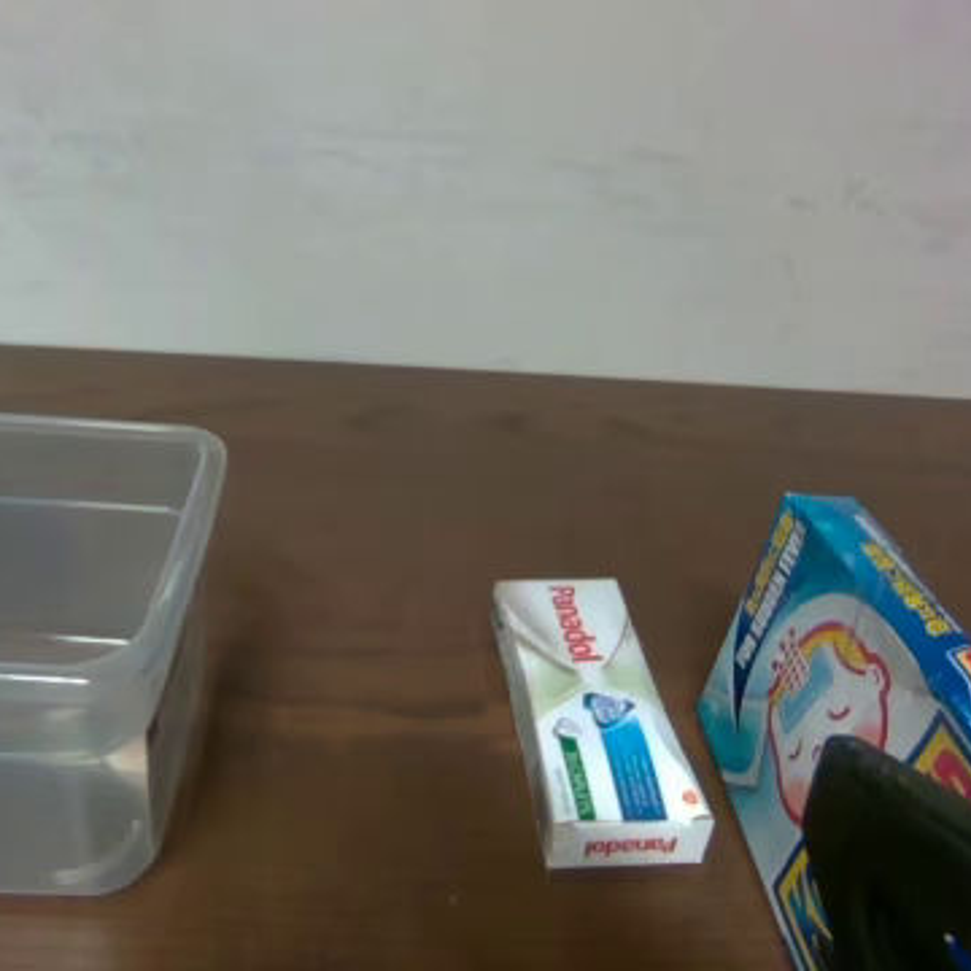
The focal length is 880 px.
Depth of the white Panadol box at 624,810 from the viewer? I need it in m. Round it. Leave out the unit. 0.27
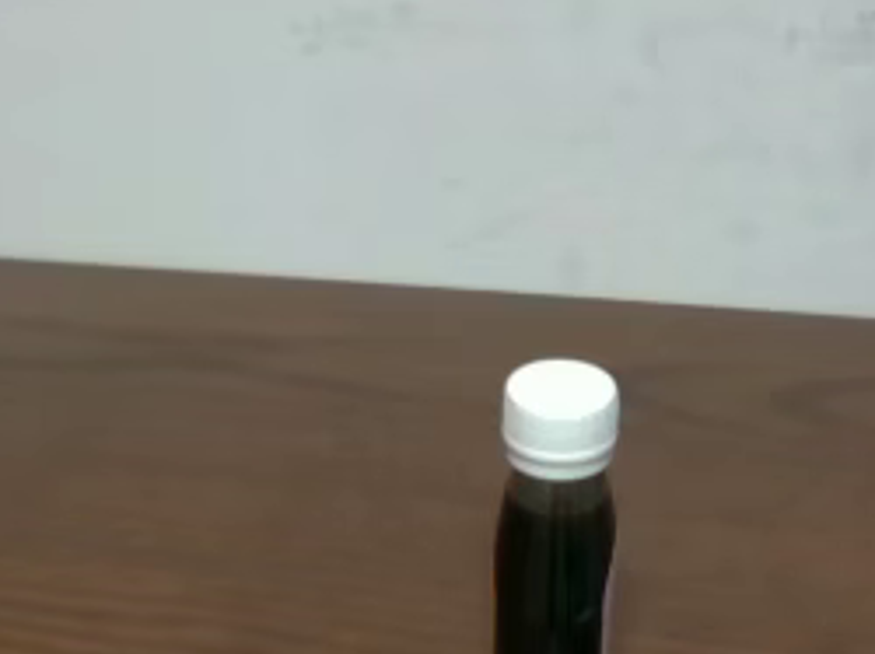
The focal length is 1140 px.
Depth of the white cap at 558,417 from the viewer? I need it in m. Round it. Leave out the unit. 0.28
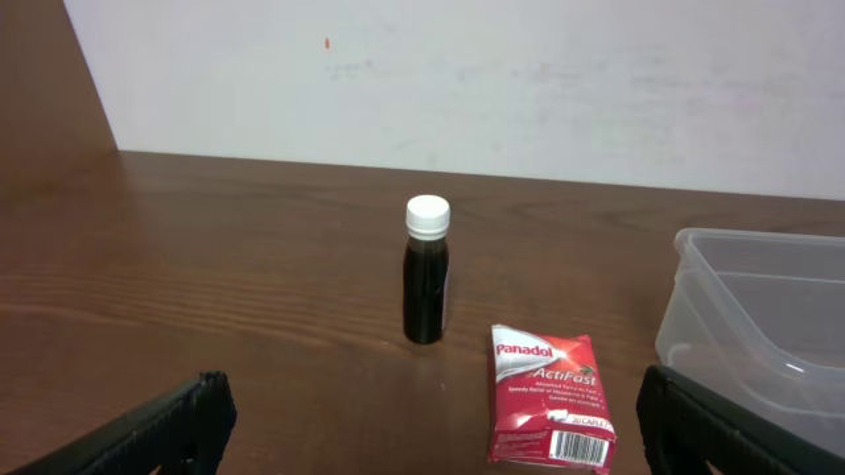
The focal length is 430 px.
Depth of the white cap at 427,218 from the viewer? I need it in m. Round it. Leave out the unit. 0.28
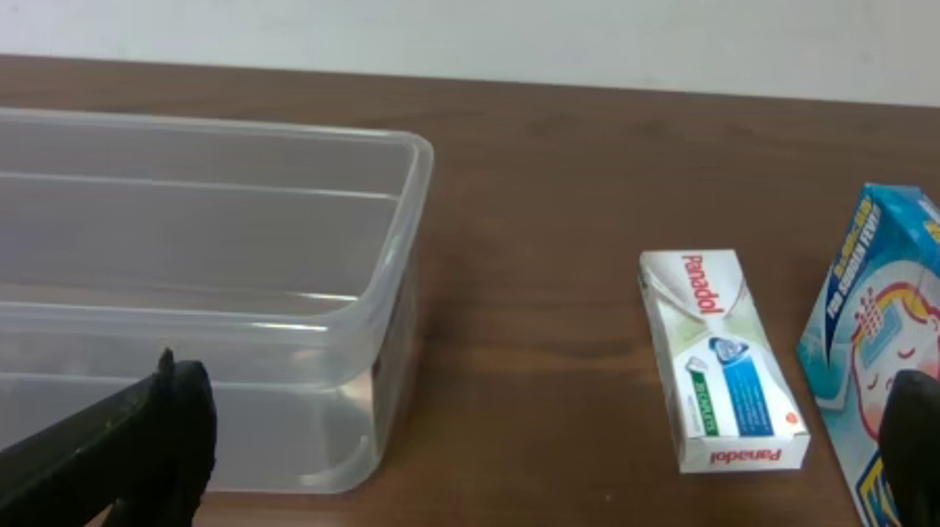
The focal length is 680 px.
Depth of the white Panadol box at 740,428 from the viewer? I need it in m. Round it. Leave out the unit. 0.27
